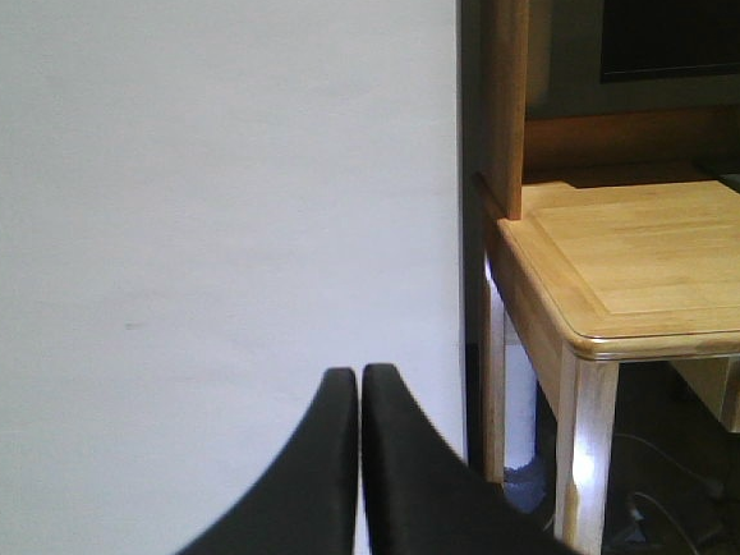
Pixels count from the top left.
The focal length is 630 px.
Order point (261, 12) and point (334, 301) by distance to the camera: which is closest? Reply in plain English.
Between point (261, 12) and point (334, 301), the one more in the foreground is point (261, 12).
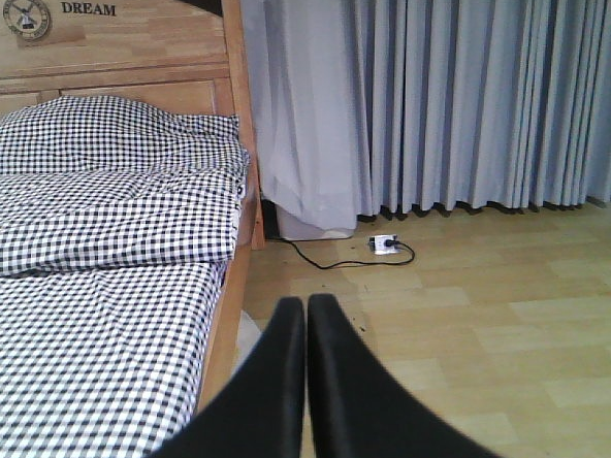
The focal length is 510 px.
Order point (461, 272) and point (139, 375) by distance to the camera: which is closest? Reply in plain English.
Between point (461, 272) and point (139, 375), the one more in the foreground is point (139, 375).
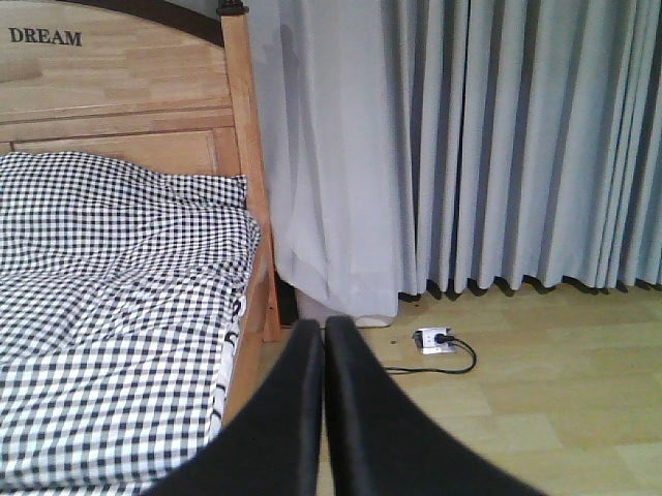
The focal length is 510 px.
Order point (172, 385) and point (523, 441) by distance to the camera: which is closest? Reply in plain English.
Between point (172, 385) and point (523, 441), the one more in the foreground is point (172, 385).
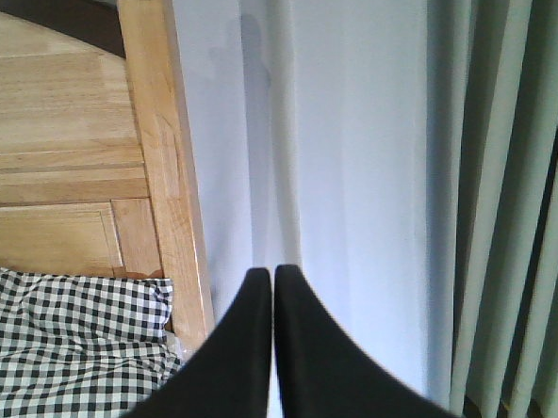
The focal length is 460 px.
Order point (114, 37) and point (32, 238) by distance to the camera: which is closest? Reply in plain English.
Between point (114, 37) and point (32, 238), the one more in the foreground is point (114, 37).
